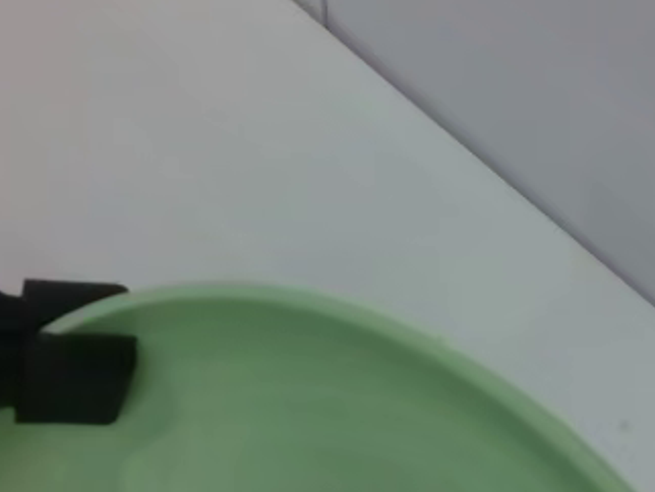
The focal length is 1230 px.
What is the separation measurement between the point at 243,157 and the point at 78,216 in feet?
0.219

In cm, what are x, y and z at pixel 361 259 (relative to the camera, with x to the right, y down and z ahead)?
(1.2, 0.5, 45.1)

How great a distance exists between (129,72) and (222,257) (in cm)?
11.6

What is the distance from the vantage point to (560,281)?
441 millimetres

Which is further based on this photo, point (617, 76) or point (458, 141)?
point (458, 141)

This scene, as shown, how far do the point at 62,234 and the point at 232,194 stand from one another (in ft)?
0.209

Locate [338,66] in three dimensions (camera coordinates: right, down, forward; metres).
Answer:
(0.005, -0.076, 0.529)

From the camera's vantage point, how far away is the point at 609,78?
1.341ft

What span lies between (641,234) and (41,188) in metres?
0.224

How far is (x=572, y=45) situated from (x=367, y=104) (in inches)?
4.55

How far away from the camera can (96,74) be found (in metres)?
0.528

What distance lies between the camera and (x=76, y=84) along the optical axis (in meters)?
0.524

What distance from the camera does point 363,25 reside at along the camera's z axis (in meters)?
0.529

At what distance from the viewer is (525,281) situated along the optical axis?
1.448ft

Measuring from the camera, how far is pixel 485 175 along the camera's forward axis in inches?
18.94

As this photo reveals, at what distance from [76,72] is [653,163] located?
24.9 cm

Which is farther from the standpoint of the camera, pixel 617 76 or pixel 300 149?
pixel 300 149

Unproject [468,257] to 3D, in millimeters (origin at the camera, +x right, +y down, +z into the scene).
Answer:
(52, 4, 451)

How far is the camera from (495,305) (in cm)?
43.4

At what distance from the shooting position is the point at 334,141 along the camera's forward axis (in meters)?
0.496
